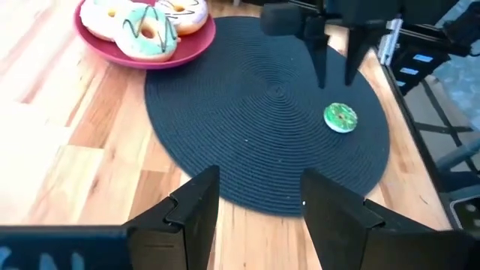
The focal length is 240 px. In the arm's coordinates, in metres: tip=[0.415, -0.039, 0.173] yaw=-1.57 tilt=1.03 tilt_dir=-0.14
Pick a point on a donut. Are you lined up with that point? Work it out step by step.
Donut: pixel (145, 37)
Spot straight below the gripper: (214, 258)
Gap right in the image ~ -0.119 m
Gap up in the image ~ 0.251 m
Image right, in the arm's axes = (cos(yaw), sin(yaw)) = (cos(-1.57), sin(-1.57)) = (0.001, -1.000)
Image up, in the arm's axes = (-sin(yaw), cos(yaw)) = (1.000, 0.001)
Move = gap right * image right + gap up * image up = -0.119 * (0.001, -1.000) + 0.251 * (1.000, 0.001) = (0.251, 0.119) m
New position = tip + move = (0.415, -0.039) + (0.251, 0.119) = (0.666, 0.080) m
Distance to move = sqrt(0.251**2 + 0.119**2) = 0.278 m
Lined up (within 0.02 m)? 0.278 >= 0.02, so no
